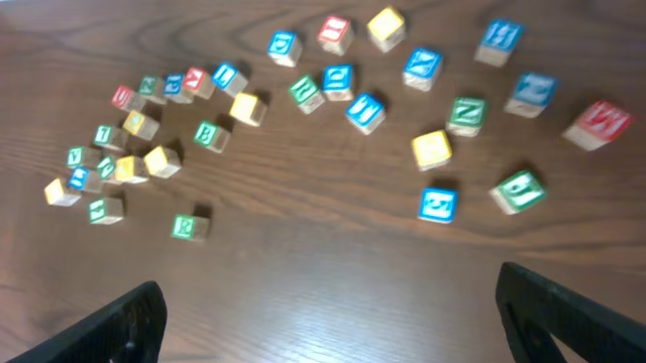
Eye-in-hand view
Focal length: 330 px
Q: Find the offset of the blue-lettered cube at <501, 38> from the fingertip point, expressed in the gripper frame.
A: To get to the blue-lettered cube at <501, 38>: 0.185 m right, 0.065 m up and 0.295 m forward.
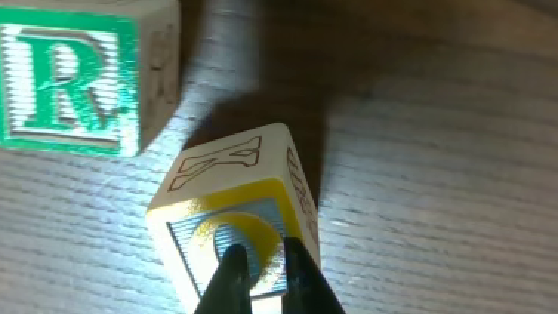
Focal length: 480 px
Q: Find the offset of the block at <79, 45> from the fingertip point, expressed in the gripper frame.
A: To get to the block at <79, 45>: 0.031 m left, 0.045 m up and 0.011 m forward.
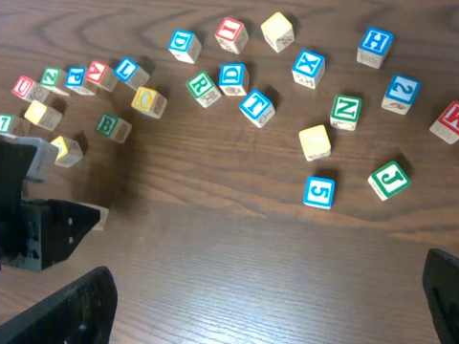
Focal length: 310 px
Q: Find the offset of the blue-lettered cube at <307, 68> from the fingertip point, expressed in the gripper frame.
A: To get to the blue-lettered cube at <307, 68>: 0.055 m right, 0.029 m up and 0.316 m forward.
